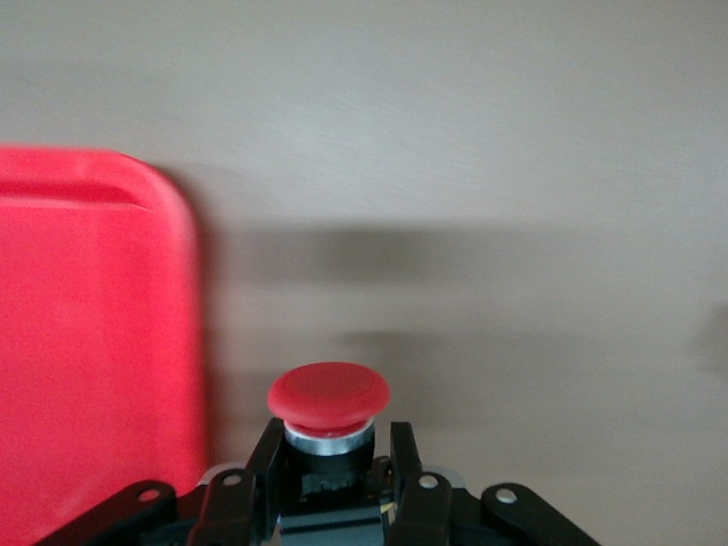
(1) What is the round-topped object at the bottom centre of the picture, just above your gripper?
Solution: It is a push button with a mushroom-shaped cap.
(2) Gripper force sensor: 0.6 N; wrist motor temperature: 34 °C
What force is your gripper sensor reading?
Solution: My gripper force sensor is reading 0.6 N.
(3) Distance between the red button at (330, 402) and the spot at (79, 55) please
Solution: 20.2 centimetres
(4) Does the spot at (322, 519) appear closer to the camera than the spot at (562, 192) in this picture? (Y/N)
Solution: Y
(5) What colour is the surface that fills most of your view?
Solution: The surface is grey.
(6) distance from camera to the red button at (330, 402)?
Solution: 13.8 centimetres
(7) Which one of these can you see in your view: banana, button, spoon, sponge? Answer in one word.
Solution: Button
(8) The spot at (79, 55) closer than 10 centimetres to the lens? (Y/N)
Solution: N
